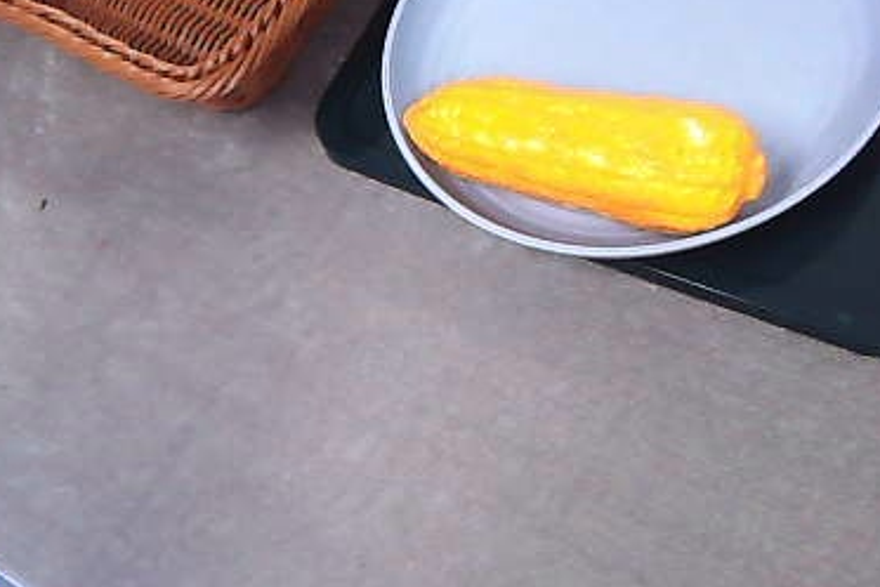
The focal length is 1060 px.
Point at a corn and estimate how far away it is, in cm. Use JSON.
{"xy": [652, 163], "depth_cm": 37.1}
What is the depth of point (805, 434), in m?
0.372
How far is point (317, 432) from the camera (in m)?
0.427
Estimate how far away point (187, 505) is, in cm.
43.2
